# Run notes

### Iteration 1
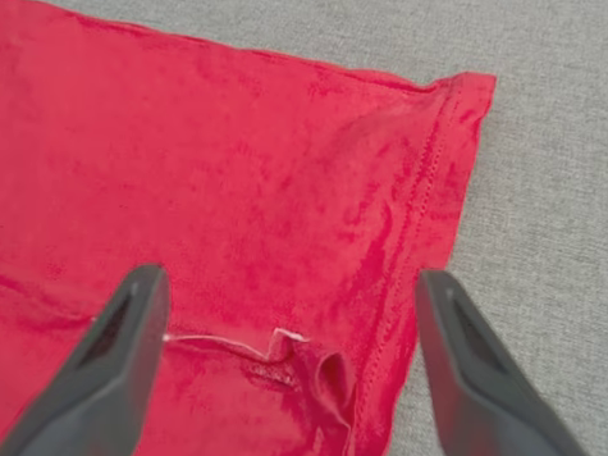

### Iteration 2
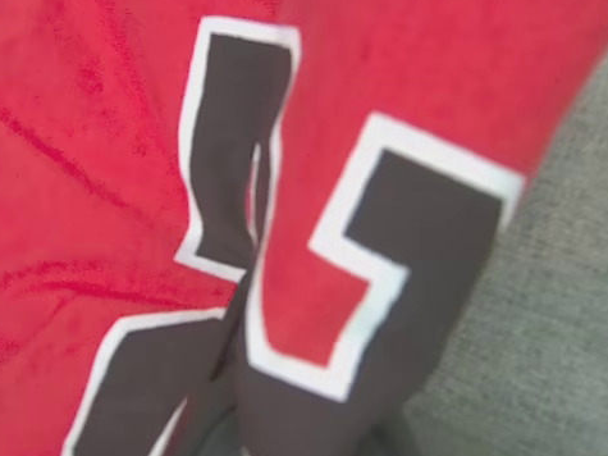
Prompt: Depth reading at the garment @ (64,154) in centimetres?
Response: 12.6 cm

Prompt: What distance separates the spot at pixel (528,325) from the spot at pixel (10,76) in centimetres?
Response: 10.9 cm

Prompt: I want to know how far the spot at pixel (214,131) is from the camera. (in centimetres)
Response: 10.7 cm

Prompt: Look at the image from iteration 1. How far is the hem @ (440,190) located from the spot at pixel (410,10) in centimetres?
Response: 12.0 cm

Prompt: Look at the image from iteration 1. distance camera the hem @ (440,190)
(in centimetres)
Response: 22.5 cm

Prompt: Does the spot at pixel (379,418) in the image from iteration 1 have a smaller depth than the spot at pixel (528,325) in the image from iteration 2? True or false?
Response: false

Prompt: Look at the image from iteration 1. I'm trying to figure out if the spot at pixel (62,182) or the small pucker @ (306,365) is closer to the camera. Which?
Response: the small pucker @ (306,365)

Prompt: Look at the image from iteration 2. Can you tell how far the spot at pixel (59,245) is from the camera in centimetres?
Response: 12.8 cm

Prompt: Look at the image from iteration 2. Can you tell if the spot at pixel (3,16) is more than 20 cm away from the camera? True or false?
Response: false

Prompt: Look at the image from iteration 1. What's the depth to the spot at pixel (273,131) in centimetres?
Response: 24.9 cm

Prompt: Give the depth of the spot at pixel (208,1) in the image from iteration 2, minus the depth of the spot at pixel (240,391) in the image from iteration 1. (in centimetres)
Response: -8.1 cm

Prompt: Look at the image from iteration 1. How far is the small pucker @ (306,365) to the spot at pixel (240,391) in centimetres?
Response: 2.3 cm

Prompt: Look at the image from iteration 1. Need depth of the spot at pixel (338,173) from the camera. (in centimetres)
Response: 23.0 cm

